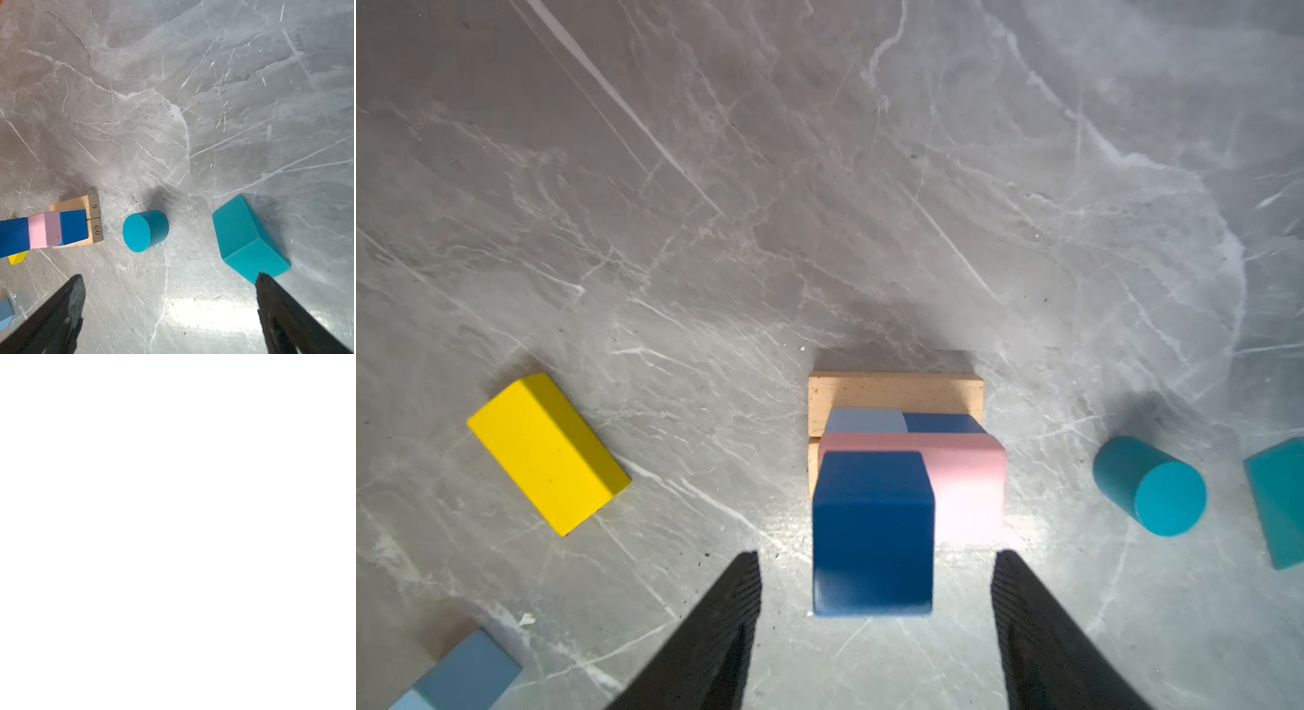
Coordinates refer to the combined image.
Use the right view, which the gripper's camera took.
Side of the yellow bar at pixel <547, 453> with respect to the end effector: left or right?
Left
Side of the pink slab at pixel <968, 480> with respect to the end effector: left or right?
Right
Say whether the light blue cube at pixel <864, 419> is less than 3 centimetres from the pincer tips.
No
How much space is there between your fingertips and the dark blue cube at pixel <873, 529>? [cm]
Approximately 1.0 centimetres
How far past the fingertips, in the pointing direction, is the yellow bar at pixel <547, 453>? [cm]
Approximately 7.2 centimetres
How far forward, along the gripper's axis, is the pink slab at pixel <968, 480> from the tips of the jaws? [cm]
Approximately 3.4 centimetres
